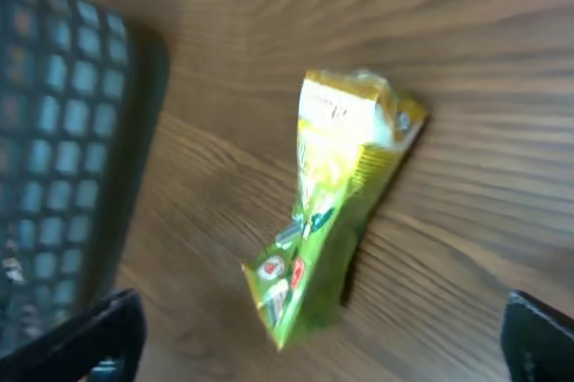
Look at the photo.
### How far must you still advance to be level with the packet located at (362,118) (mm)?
The packet located at (362,118) is 97 millimetres ahead.

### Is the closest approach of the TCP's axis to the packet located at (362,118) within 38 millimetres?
Yes

